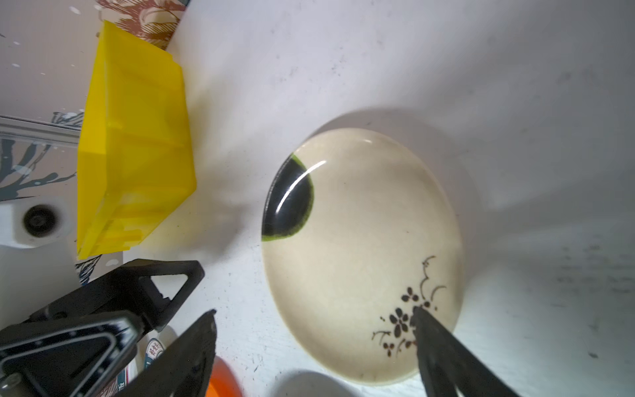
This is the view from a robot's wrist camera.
Should the robot move its gripper left or right to line up with the cream plate @ x=362, y=248? Format: JSON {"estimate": "right"}
When the yellow plastic bin @ x=135, y=164 is moved to the cream plate @ x=362, y=248, is the motion up or down in the image? Format: JSON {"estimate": "down"}
Across the image, toward the cream plate @ x=362, y=248, which way does the yellow plastic bin @ x=135, y=164 need to go? Left or right? Format: JSON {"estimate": "right"}
To reach the yellow plastic bin @ x=135, y=164, which is stationary, would the cream plate @ x=362, y=248 move closer to the camera or farther from the camera? Format: JSON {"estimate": "farther"}
